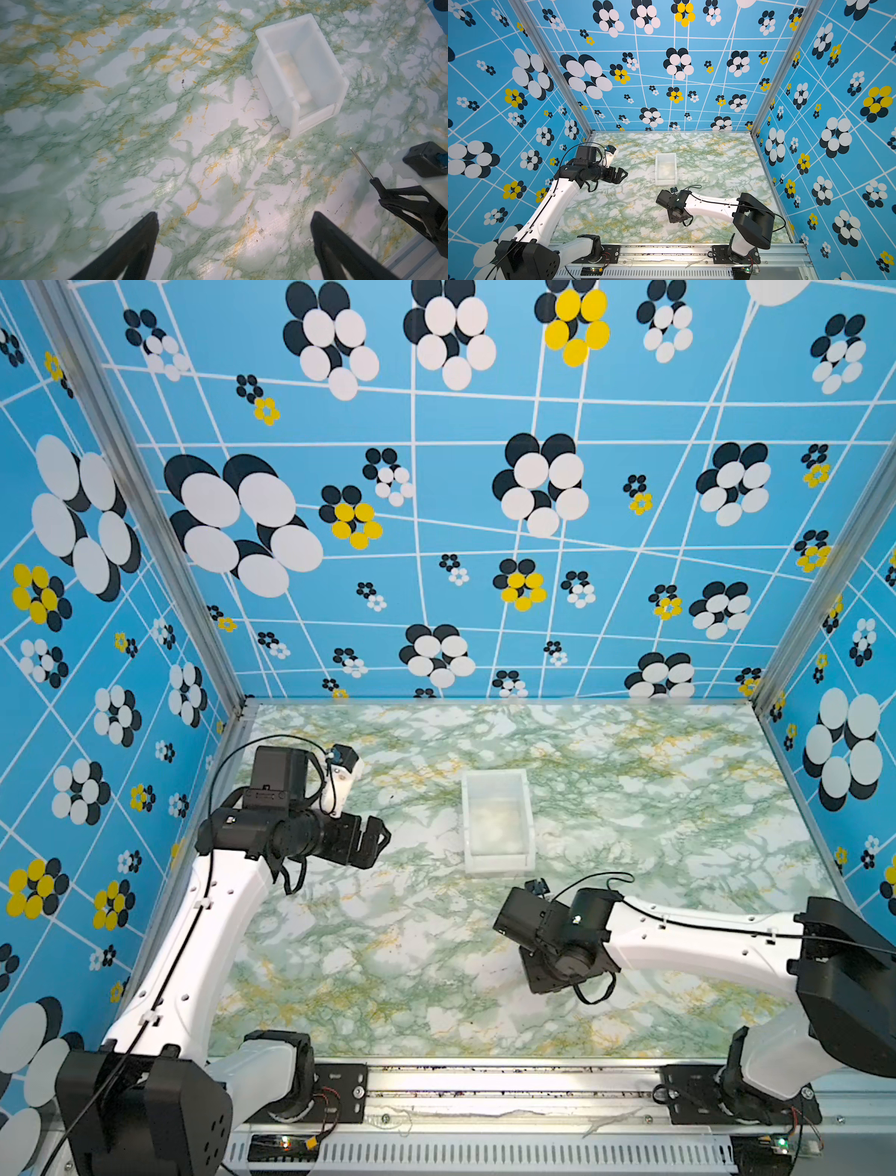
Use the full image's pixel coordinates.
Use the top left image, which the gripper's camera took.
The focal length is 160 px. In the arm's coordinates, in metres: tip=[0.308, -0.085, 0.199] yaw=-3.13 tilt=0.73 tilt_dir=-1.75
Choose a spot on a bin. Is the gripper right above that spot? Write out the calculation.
Bin: at (298, 72)
Going straight down, the gripper lands at: (212, 189)
Gap right in the image ≈ 0.182 m
Gap up in the image ≈ 0.226 m
Image right, in the arm's axes = (cos(yaw), sin(yaw)) = (cos(-3.13), sin(-3.13)) = (-1.000, -0.012)
Image up, in the arm's axes = (-sin(yaw), cos(yaw)) = (0.012, -1.000)
Move = gap right × image right + gap up × image up = 0.182 × (-1.000, -0.012) + 0.226 × (0.012, -1.000) = (-0.179, -0.228) m
Target = tip + move = (0.308, -0.085) + (-0.179, -0.228) = (0.129, -0.313) m
Distance to move = √((-0.179)² + (-0.228)²) = 0.290 m
Lined up (within 0.02 m)? 0.290 ≥ 0.02, so no
